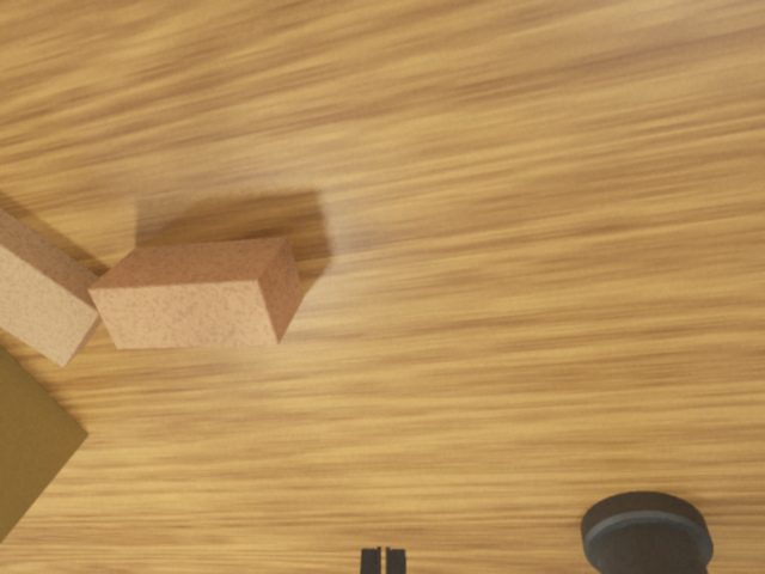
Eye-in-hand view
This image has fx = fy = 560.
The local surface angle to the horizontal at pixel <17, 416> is 90 degrees.
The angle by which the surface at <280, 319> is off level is 90 degrees.
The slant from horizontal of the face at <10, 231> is 90 degrees.
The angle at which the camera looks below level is 57 degrees.
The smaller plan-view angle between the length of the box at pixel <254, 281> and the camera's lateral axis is 9 degrees.
